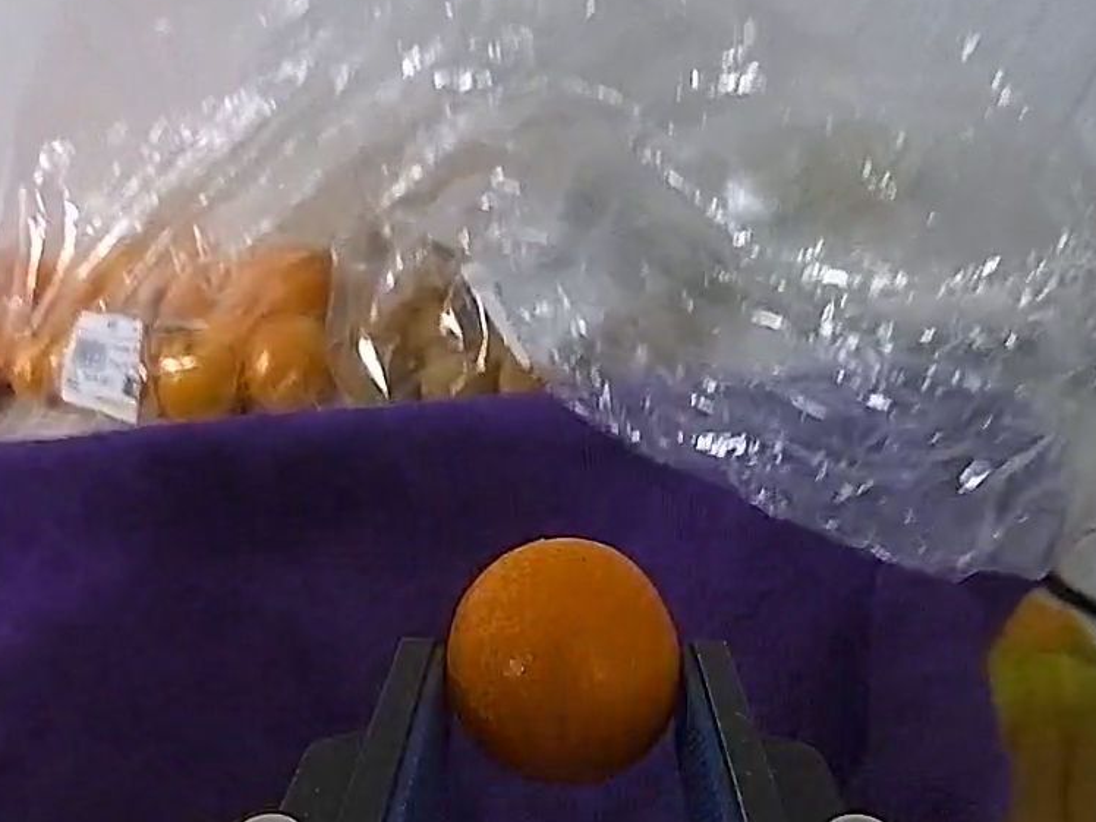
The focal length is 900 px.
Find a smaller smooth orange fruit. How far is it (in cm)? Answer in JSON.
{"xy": [564, 658], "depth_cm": 10.9}
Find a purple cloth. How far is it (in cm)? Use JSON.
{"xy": [69, 658], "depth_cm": 23.0}
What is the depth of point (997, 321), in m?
0.184
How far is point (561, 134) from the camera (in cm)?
24.3
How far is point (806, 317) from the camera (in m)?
0.210
